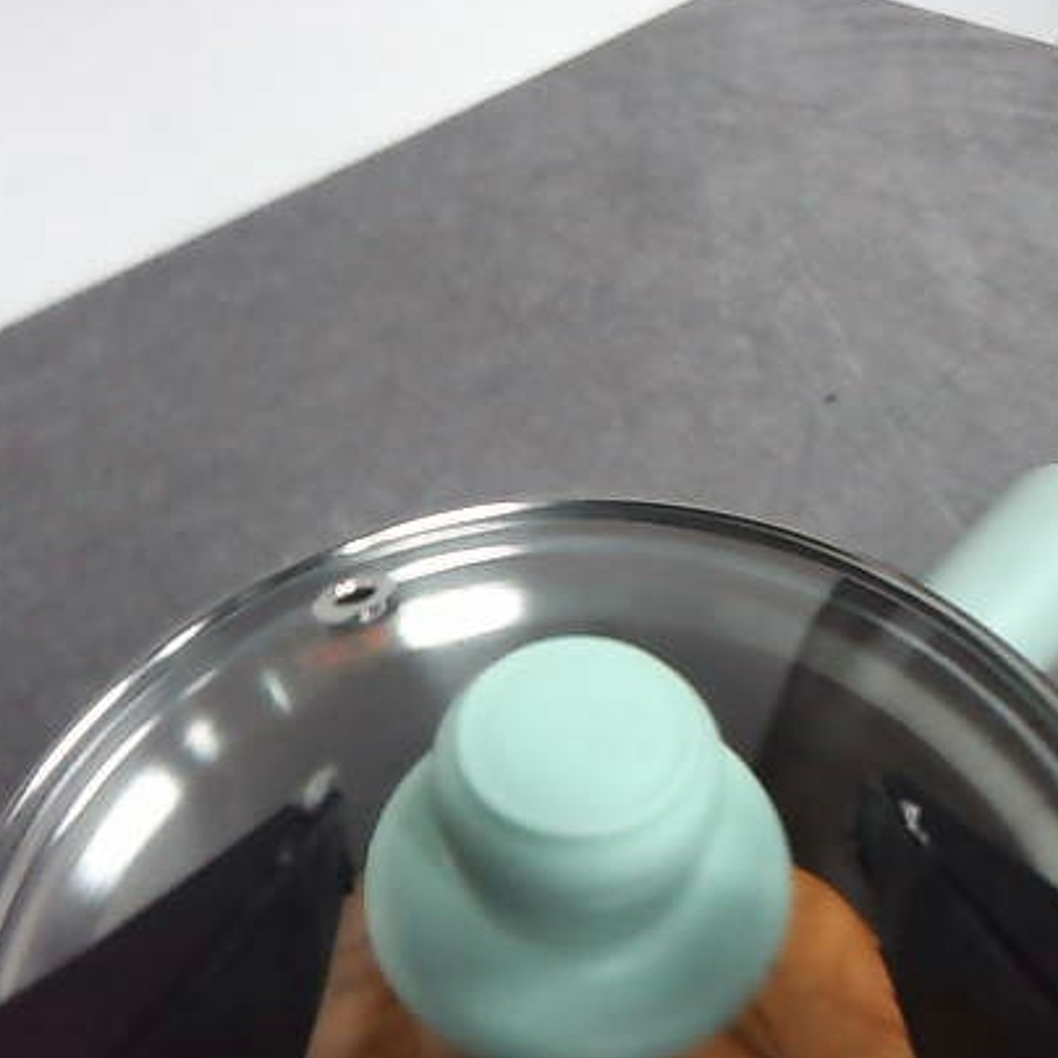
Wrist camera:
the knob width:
4.4 cm
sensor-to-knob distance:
11.6 cm
